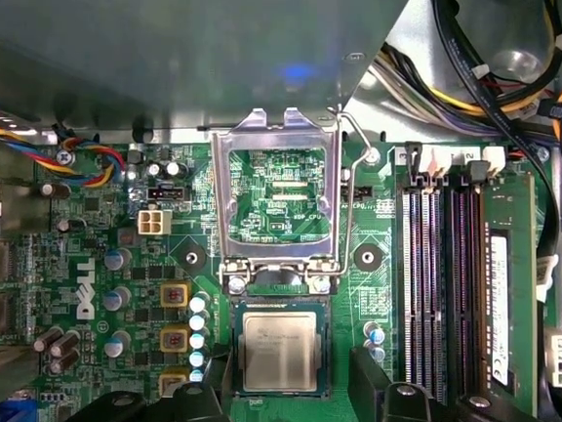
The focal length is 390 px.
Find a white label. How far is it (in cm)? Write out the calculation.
Location: (499, 242)
Opposite edges: (499, 236), (500, 382)
Apparent size = sqrt((500 - 499)**2 + (382 - 236)**2) = 146 px
True size ~ 5.3 cm
Depth = focal length * true size / apparent size = 390 * 5.3 / 146 = 14.2 cm
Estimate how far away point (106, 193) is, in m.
0.168
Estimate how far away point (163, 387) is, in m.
0.157
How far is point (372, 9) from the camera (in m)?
0.077
